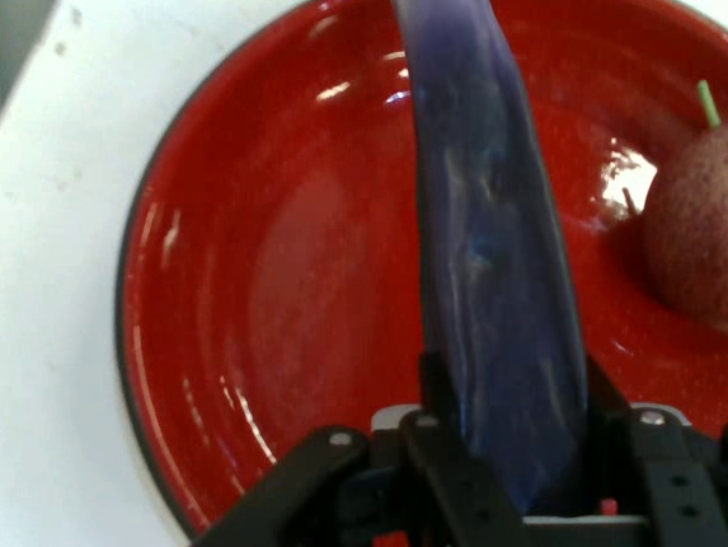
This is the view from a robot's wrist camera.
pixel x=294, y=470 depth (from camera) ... 124 mm
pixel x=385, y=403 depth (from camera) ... 257 mm
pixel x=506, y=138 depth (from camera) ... 169 mm
